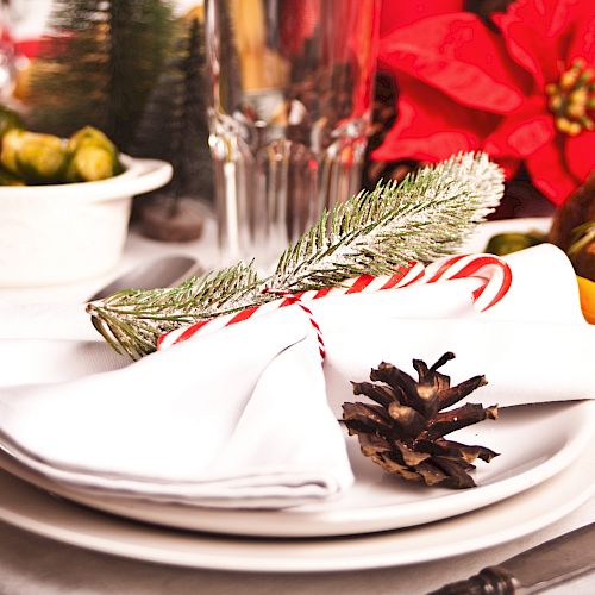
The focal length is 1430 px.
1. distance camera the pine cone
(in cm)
Around 44.1 cm.
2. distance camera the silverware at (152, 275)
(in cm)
Around 64.5 cm.
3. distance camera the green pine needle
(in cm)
Around 51.4 cm.
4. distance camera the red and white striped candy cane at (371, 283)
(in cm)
Around 51.0 cm.
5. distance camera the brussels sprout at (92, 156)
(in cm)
Around 68.6 cm.
